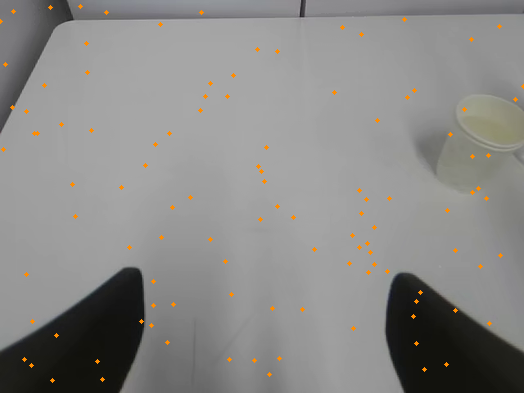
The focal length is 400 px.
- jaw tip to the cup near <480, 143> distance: 33.3 cm.
